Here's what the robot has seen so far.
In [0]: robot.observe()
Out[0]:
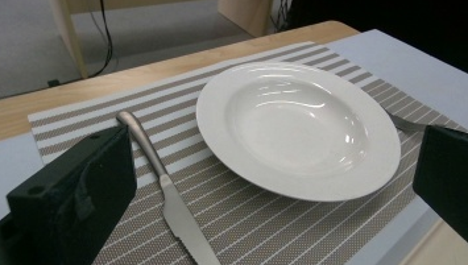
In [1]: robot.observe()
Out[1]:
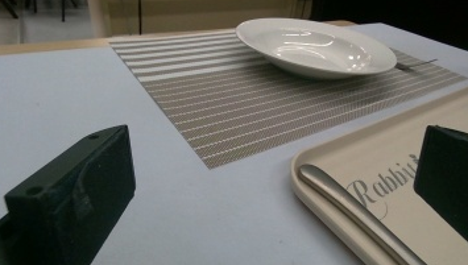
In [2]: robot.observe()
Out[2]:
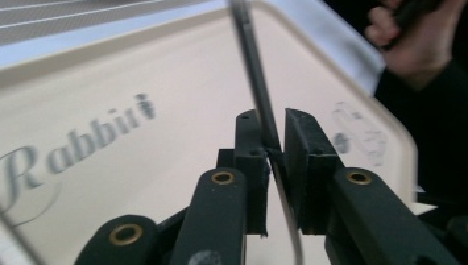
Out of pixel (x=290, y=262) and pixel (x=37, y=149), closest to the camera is pixel (x=37, y=149).
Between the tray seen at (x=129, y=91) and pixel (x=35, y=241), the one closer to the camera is pixel (x=35, y=241).
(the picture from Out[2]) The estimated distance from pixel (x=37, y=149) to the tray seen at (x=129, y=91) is 6.4 cm.
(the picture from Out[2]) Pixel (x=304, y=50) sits 36.0 cm from the camera.
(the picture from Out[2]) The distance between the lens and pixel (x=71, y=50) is 16.8 cm.
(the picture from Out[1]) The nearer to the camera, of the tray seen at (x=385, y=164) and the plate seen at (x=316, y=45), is the tray.
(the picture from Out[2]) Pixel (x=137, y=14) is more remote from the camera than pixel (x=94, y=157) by 8.7 cm.
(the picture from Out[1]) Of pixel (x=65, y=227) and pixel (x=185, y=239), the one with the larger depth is pixel (x=185, y=239).
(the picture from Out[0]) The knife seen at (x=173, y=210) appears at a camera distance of 24.3 cm.
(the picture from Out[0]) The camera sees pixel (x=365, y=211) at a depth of 26.3 cm.
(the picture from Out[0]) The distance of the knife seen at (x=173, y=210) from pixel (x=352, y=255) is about 15.3 cm.
